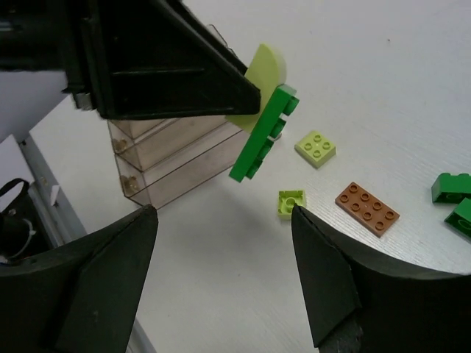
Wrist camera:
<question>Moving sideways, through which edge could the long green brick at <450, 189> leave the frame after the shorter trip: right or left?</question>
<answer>right</answer>
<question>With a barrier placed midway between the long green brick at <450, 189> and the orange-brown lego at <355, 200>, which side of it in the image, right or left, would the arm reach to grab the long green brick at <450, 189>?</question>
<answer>right</answer>
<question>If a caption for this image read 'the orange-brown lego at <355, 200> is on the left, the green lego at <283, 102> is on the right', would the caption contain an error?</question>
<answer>yes</answer>
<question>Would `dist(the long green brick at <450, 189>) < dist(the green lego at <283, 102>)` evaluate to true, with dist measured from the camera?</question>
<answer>no</answer>
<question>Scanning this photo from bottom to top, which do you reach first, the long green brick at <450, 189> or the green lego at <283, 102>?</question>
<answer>the long green brick</answer>
